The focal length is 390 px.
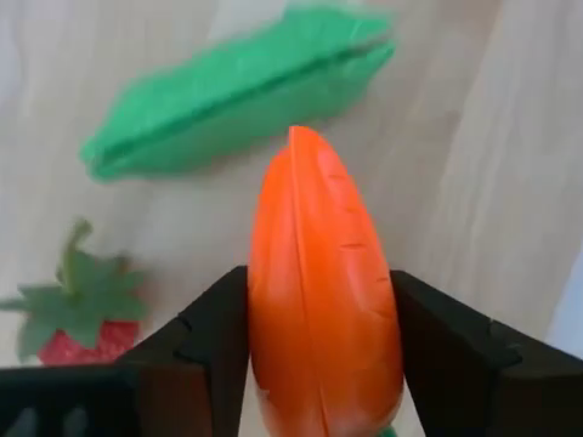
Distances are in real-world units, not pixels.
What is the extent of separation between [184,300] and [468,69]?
133mm

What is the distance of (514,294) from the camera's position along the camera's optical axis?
0.478 feet

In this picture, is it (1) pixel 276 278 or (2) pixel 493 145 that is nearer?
(1) pixel 276 278

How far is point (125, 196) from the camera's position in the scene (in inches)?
5.39

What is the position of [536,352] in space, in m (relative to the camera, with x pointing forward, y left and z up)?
(0.063, -0.040, -0.022)

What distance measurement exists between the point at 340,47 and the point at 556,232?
0.108 metres

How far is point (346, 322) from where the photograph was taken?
8.2 cm

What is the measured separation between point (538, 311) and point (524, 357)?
10.3cm

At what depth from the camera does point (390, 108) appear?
5.60 inches

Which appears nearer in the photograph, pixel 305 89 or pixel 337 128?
pixel 305 89

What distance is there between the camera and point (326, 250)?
85mm

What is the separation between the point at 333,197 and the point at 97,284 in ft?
0.256

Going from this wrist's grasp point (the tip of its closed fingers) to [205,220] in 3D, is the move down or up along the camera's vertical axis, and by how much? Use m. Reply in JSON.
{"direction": "up", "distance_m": 0.019}

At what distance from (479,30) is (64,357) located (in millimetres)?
173

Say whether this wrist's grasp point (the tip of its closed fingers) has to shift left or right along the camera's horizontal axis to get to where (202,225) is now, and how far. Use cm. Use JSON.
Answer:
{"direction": "left", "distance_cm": 4.2}

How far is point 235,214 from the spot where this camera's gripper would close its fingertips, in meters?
0.048

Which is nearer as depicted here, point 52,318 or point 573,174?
point 52,318

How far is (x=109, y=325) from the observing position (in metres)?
0.110

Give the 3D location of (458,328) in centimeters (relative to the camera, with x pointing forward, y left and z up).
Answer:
(7.2, -3.1, -2.0)

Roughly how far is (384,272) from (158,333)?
5.0cm

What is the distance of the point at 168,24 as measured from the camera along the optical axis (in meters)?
0.137

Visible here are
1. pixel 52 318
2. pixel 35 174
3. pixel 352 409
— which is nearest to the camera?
pixel 352 409

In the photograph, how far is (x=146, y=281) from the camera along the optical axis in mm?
137

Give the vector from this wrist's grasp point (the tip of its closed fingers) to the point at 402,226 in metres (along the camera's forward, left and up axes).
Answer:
(0.034, -0.030, 0.017)

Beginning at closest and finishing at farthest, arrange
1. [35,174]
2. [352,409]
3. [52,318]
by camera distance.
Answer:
[352,409] → [52,318] → [35,174]

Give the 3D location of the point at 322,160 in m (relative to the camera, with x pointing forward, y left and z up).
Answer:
(0.096, -0.008, 0.014)

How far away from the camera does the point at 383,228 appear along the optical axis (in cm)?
14.3
